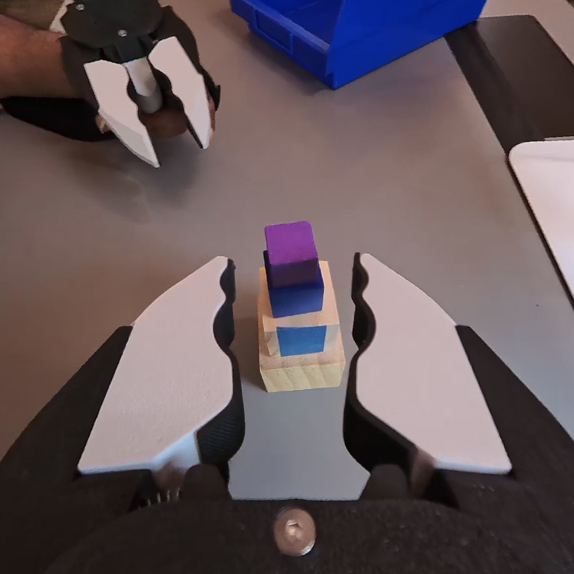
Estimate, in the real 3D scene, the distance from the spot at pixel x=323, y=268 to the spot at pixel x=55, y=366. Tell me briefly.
The spot at pixel x=323, y=268 and the spot at pixel x=55, y=366 are 0.22 metres apart.
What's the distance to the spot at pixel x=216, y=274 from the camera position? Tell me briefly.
The camera sees the spot at pixel x=216, y=274 at a depth of 0.11 metres.
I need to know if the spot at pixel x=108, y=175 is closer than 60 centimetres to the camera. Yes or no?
yes
